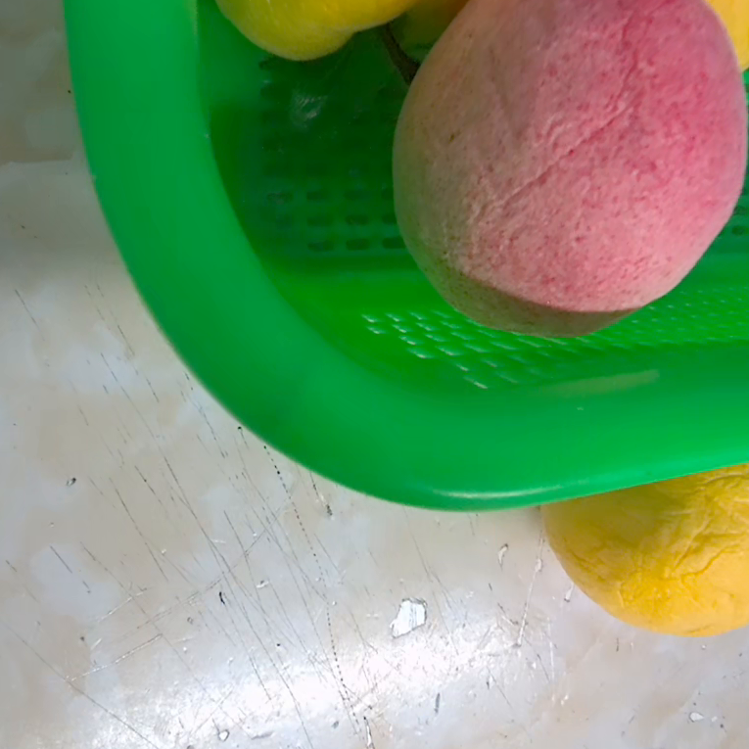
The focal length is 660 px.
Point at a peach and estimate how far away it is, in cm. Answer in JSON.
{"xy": [572, 141], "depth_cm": 11.6}
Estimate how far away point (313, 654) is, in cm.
21.0
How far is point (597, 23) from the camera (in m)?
0.111
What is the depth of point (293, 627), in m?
0.206
